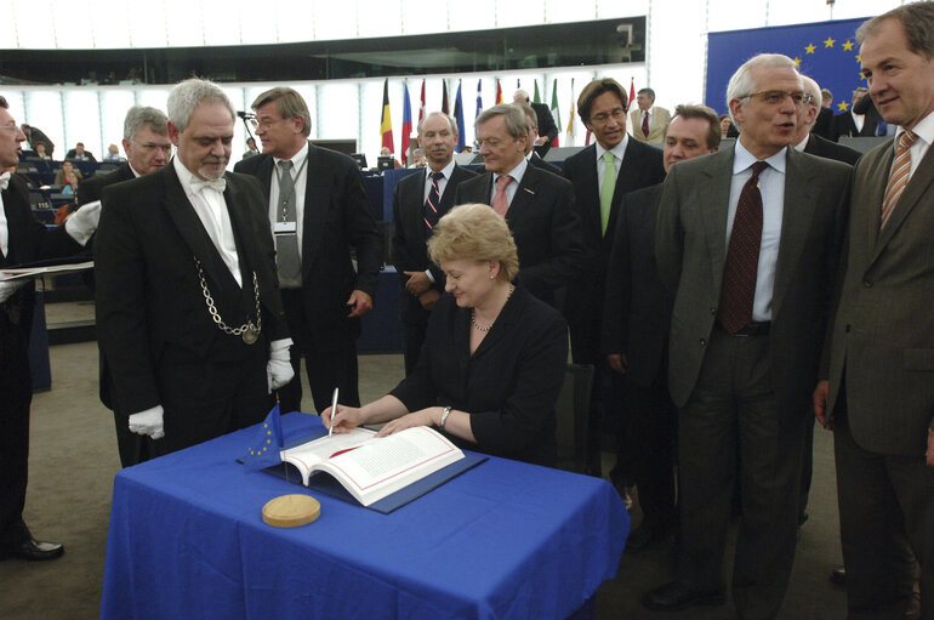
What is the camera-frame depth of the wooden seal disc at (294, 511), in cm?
137.9
